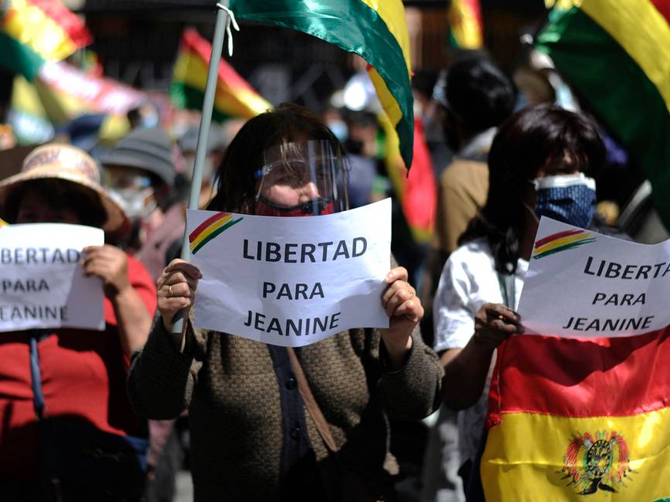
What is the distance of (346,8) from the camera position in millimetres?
3041

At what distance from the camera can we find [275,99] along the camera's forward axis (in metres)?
19.3

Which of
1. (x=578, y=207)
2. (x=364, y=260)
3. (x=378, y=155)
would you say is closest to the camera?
(x=364, y=260)

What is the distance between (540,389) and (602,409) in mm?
168

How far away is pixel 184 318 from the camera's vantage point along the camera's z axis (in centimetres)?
270

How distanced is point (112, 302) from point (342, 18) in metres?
1.14

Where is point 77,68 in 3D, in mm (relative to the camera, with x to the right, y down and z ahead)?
(-3342, -2376, 14629)

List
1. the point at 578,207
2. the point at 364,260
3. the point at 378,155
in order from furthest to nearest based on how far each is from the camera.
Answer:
the point at 378,155 → the point at 578,207 → the point at 364,260

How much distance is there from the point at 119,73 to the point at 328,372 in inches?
714

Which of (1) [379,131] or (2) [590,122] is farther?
(1) [379,131]

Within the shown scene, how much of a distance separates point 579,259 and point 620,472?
55cm

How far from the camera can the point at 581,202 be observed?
3181mm

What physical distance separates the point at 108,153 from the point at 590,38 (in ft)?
9.91

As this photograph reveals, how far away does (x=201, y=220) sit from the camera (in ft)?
8.65

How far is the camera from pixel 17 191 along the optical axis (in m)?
3.81

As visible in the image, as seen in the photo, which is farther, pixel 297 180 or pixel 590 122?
pixel 590 122

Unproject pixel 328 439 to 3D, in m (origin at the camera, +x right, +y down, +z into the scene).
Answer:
(-0.02, 0.49, 2.93)

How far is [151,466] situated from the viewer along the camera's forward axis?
4694mm

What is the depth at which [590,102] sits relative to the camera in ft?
13.8

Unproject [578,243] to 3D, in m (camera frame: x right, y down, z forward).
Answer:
(0.60, -0.02, 2.83)

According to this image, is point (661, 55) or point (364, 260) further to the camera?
point (661, 55)

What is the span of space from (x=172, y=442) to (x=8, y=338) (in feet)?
4.82

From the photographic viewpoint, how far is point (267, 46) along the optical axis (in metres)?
19.7
